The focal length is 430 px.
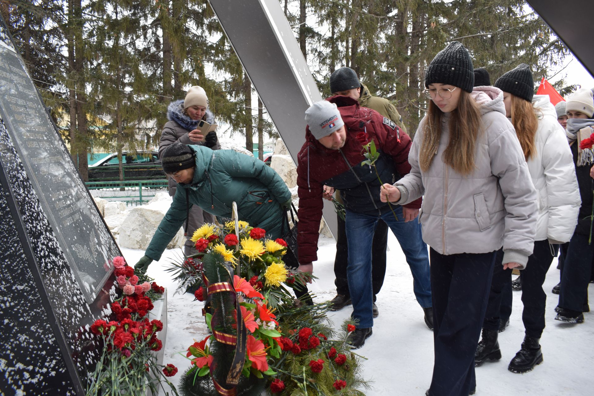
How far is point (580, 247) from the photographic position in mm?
3188

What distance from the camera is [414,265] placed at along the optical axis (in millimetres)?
3084

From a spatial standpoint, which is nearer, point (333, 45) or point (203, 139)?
point (203, 139)

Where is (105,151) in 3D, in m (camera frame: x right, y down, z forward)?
(-5.75, -1.41, 12.88)

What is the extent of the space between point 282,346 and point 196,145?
61.4 inches

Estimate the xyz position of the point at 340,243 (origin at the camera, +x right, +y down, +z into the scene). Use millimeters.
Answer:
(390, 404, 3826)

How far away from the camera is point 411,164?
2299 mm

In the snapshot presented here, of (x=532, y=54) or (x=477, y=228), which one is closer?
(x=477, y=228)

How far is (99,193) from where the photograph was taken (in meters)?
12.5

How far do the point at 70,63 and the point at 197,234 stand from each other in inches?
520

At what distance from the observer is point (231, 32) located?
4.20 meters

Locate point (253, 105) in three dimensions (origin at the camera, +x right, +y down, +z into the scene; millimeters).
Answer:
(-1439, -3079, 14312)

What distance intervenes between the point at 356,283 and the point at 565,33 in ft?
5.99

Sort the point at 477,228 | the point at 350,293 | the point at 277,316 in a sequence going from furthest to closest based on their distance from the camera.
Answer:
the point at 350,293, the point at 277,316, the point at 477,228

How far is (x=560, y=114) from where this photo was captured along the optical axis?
430cm

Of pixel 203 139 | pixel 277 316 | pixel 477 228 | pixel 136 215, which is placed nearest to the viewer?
pixel 477 228

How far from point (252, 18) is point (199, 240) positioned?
2.60 metres

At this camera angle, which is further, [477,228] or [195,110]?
[195,110]

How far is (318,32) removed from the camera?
46.4 feet

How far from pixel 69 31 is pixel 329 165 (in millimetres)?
12675

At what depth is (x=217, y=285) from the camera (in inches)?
67.0

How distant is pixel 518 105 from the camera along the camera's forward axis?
2.49 meters

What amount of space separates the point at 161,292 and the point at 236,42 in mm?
2526
